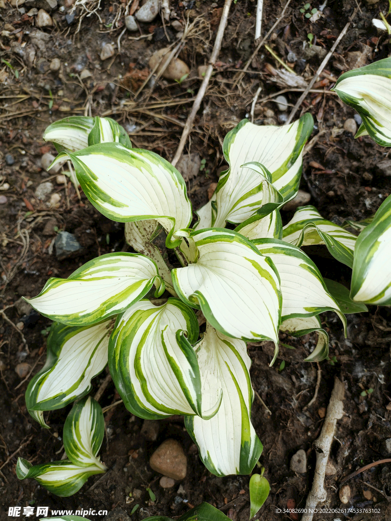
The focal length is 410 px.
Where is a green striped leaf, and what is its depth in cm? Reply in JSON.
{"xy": [233, 411], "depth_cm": 35.3}
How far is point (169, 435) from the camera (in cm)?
43.4
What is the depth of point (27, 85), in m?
0.535
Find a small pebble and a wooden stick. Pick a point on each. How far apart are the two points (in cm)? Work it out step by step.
Small pebble: pixel (172, 67), depth ~ 51.3 cm
Wooden stick: pixel (320, 69), depth ~ 48.4 cm
Gap across the image ~ 17.8 cm
Depth gap = 51.3 - 48.4 = 2.9 cm
Total distance = sqrt(gap across the image**2 + depth gap**2) = sqrt(17.8**2 + 2.9**2) = 18.0 cm
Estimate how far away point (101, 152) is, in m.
0.329
